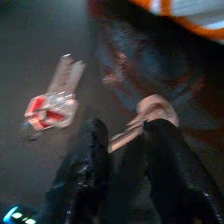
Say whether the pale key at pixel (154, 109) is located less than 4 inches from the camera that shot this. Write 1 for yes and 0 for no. 0
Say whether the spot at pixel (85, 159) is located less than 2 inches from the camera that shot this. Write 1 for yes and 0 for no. 0
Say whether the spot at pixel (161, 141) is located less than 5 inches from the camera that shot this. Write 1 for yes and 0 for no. 1
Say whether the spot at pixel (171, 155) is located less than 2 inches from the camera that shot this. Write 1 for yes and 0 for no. 0
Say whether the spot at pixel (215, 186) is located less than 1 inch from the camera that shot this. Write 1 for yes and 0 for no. 0
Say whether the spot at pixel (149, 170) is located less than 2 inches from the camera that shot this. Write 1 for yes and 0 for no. 0
